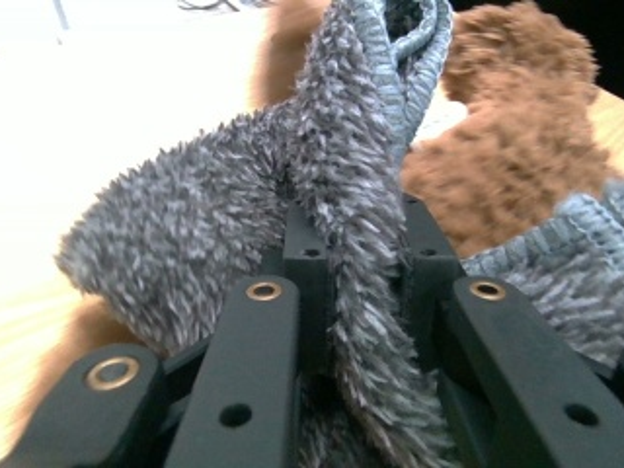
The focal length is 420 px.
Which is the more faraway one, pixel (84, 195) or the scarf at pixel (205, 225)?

pixel (84, 195)

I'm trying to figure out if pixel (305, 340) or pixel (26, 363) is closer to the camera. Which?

pixel (305, 340)

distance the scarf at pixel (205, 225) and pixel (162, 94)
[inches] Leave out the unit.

11.3

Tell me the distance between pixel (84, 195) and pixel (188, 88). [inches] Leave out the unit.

5.6

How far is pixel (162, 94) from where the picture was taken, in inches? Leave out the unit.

14.3

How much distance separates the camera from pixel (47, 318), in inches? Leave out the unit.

8.8

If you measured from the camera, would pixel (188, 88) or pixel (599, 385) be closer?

pixel (599, 385)

